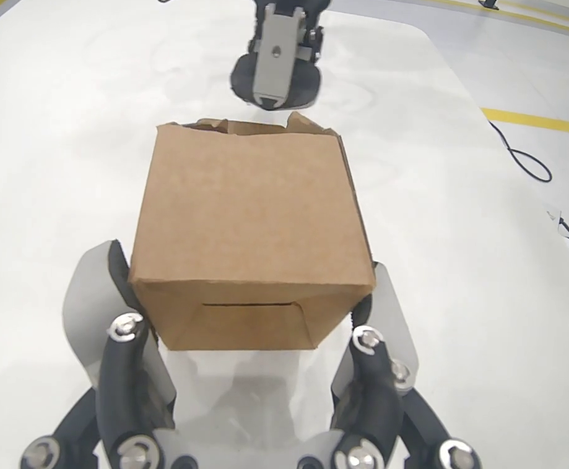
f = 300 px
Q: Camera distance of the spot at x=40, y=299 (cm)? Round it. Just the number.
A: 15
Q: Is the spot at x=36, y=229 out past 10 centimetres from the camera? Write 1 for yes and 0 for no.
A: 1
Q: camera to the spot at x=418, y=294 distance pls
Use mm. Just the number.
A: 196
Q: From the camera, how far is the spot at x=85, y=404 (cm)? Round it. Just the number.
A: 7
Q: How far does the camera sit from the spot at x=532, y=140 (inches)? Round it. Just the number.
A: 58
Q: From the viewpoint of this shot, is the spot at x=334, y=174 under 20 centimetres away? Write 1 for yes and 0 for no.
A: 1
